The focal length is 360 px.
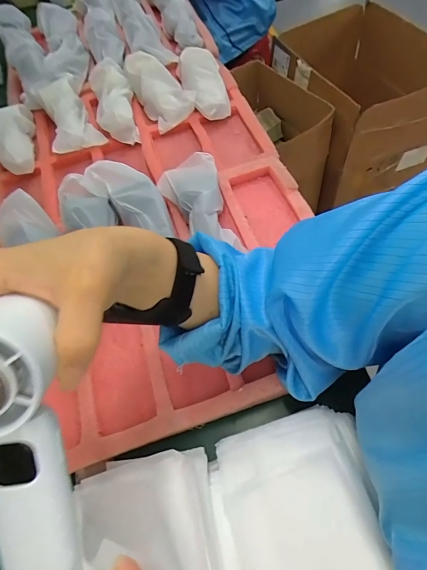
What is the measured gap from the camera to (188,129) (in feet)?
2.076

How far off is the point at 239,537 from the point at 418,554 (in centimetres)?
15.6

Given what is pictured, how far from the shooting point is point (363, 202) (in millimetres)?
270

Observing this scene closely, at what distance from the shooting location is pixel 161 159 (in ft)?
1.971

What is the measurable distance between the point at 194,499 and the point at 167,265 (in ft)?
0.736

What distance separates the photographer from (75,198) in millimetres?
485

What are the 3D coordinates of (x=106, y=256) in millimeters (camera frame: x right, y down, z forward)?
(-61, -16, 207)

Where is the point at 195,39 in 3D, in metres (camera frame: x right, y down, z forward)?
(-0.034, -0.457, 0.681)

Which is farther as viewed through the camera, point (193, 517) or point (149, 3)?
point (149, 3)

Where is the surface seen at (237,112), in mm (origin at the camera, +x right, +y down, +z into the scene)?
(42, -303, 642)

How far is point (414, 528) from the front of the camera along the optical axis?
0.763ft

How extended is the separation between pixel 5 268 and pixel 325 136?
3.437ft

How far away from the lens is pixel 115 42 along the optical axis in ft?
2.294

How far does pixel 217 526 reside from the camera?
1.086 ft

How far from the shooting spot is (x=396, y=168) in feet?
4.083

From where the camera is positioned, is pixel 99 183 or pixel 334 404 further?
pixel 99 183

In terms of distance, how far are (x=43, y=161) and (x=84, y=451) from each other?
481 mm

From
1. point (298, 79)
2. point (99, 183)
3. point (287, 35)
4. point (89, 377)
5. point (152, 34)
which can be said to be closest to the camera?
point (89, 377)

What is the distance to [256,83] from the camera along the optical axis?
1.130m

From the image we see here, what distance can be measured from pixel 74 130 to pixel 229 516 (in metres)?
0.600

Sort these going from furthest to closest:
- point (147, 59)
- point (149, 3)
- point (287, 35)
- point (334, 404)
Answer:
point (287, 35) > point (149, 3) > point (147, 59) > point (334, 404)

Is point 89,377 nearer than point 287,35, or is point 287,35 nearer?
point 89,377

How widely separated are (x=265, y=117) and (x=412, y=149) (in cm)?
49.1
